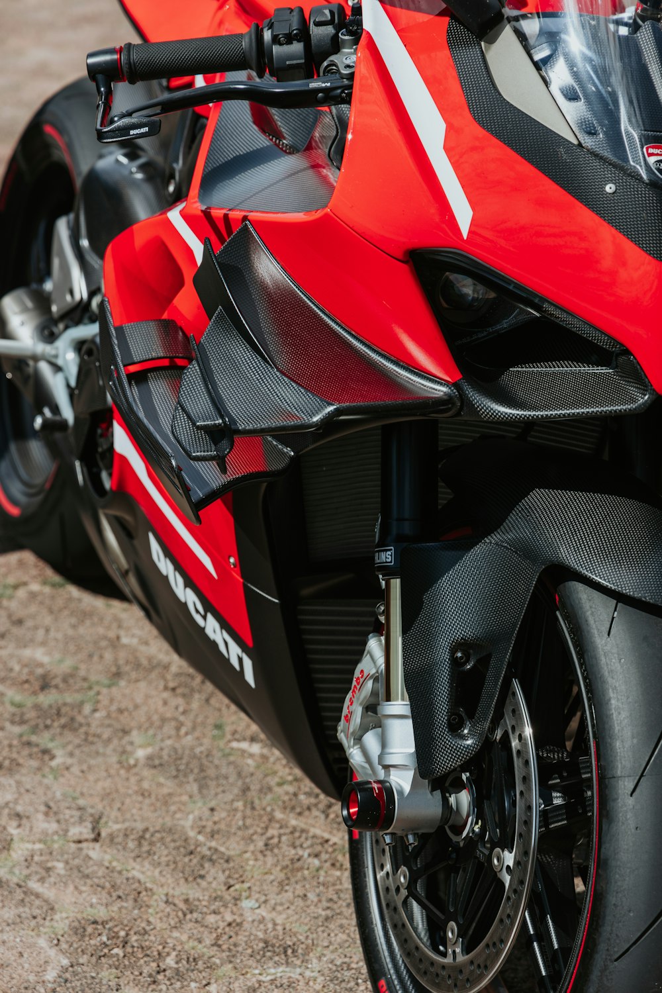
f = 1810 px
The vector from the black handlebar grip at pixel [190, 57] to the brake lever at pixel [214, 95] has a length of 0.1 m.
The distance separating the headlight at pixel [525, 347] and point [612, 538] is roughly 0.2 m.
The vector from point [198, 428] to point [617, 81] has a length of 0.5 m.
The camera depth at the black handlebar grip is 1.6 m.
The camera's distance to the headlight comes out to 1.6 m.
